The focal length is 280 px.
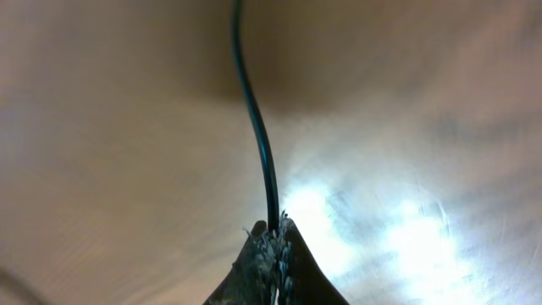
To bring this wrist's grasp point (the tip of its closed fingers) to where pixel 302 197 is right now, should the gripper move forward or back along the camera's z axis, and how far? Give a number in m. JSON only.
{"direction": "forward", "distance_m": 0.069}

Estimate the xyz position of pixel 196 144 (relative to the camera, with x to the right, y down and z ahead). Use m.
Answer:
(-0.043, -0.004, 0.165)

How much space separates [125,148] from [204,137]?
54 millimetres

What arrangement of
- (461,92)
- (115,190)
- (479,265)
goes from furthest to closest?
(115,190), (479,265), (461,92)

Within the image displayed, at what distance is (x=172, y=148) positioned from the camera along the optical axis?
169 millimetres

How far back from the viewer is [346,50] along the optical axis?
0.454 ft

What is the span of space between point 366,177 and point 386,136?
2.5 centimetres

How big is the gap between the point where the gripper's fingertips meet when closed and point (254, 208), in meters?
0.077

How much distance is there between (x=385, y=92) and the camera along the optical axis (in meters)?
0.141

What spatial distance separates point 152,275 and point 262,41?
17.8cm

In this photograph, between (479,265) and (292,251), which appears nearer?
(292,251)

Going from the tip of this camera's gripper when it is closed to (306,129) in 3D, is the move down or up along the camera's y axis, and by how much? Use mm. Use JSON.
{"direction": "up", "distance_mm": 47}

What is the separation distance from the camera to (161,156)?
6.75 inches

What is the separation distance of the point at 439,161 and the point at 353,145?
46 mm

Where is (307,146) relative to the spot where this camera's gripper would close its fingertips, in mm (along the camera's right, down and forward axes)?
(22, -37, 60)

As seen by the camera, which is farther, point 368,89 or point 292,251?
point 368,89

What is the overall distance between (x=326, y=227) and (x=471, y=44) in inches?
4.74

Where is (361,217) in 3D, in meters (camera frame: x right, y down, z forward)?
(0.054, 0.039, 0.161)

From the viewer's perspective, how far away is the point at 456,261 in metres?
0.159

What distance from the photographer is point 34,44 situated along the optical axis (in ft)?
0.540

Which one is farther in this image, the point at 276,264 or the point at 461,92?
the point at 461,92

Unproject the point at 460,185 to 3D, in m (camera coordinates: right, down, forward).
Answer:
(0.104, 0.019, 0.147)

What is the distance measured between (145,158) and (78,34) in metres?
0.081

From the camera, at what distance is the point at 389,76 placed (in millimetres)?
138

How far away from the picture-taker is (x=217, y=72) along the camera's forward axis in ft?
0.498

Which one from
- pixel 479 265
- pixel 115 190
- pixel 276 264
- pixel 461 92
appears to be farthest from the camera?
pixel 115 190

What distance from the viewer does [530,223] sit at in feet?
0.481
